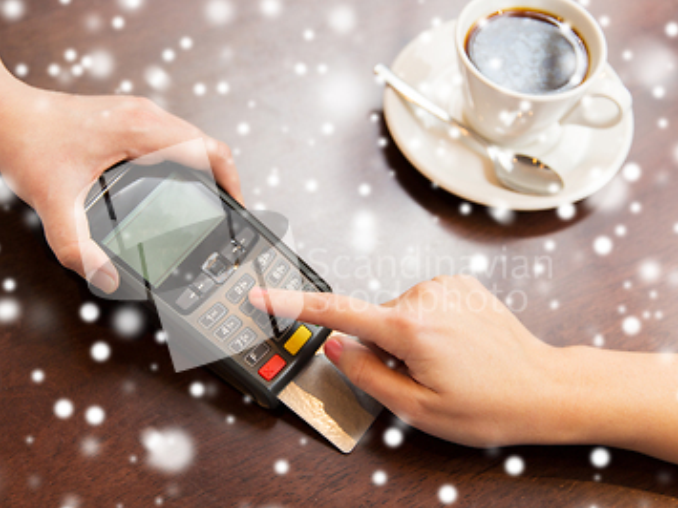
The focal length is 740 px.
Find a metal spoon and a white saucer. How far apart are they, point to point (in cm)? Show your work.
Metal spoon: pixel (501, 157), depth ~ 44.9 cm
White saucer: pixel (465, 161), depth ~ 45.2 cm
Offset across the image ~ 2.1 cm
Depth offset = 45.2 - 44.9 = 0.3 cm
Total distance = sqrt(offset across the image**2 + depth offset**2) = sqrt(2.1**2 + 0.3**2) = 2.1 cm
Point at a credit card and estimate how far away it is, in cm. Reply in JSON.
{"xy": [331, 403], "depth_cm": 39.4}
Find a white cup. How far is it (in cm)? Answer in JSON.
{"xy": [537, 107], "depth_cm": 41.0}
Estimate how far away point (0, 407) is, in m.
0.40
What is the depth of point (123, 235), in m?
0.40
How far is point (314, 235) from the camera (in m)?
0.44
